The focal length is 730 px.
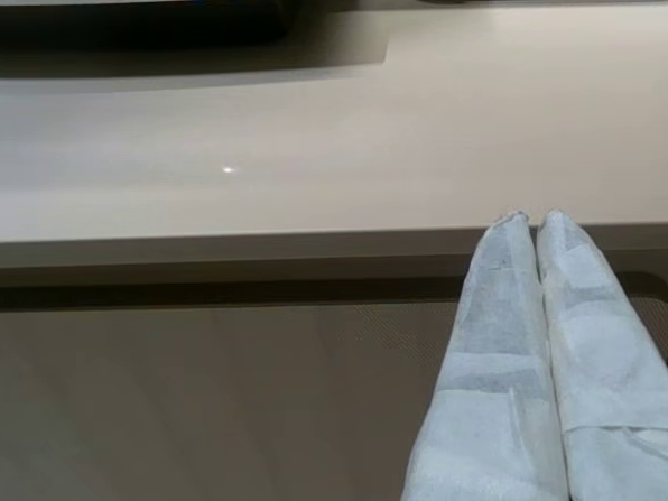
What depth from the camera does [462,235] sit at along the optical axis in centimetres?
28.9

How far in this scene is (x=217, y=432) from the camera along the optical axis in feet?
1.269

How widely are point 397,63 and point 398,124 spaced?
0.064m

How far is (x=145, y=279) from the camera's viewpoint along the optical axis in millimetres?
332

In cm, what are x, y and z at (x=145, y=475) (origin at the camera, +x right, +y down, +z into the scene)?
(-10.1, 12.5, 42.1)

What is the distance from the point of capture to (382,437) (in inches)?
14.82

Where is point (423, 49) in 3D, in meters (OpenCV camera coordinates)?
(0.052, -0.113, 0.410)

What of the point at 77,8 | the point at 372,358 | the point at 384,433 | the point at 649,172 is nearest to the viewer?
the point at 649,172

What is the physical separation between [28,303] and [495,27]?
0.286 metres

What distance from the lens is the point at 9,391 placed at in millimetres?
382

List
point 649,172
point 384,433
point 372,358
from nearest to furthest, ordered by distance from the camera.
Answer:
point 649,172 → point 372,358 → point 384,433

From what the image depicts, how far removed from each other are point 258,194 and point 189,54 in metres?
0.148

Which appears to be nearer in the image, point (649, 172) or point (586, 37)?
point (649, 172)

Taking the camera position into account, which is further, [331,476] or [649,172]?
[331,476]

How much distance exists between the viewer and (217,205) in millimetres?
321

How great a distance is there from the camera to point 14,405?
39.0 cm

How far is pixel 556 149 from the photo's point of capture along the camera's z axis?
0.321 metres

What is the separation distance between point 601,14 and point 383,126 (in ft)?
0.580

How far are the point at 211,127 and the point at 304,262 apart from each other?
0.098 metres

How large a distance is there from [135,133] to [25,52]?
0.128m

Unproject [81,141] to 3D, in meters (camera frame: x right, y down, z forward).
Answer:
(-0.116, -0.051, 0.375)

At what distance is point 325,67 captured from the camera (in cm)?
40.4

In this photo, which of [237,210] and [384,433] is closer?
[237,210]
